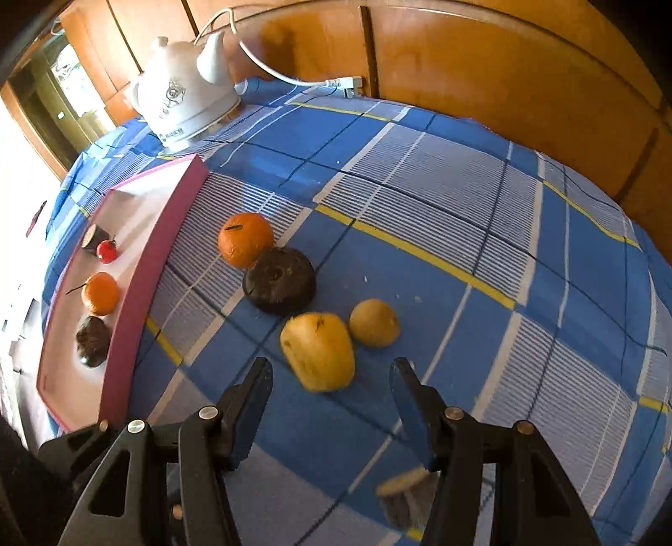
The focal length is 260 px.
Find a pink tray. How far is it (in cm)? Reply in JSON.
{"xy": [143, 211], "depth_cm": 24.2}
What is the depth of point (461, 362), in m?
0.14
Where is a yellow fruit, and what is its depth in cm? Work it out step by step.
Location: (374, 323)
Endpoints: (353, 309), (396, 338)
Size in pixels = √((396 - 353)² + (338 - 309)²) = 52 px
Physical size ≈ 2.9 cm
Distance = focal length × physical size / size in pixels = 260 × 2.9 / 52 = 14.5 cm
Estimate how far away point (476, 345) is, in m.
0.14
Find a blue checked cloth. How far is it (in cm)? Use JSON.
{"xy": [530, 298], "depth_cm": 14.2}
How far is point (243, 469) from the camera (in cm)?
12.5
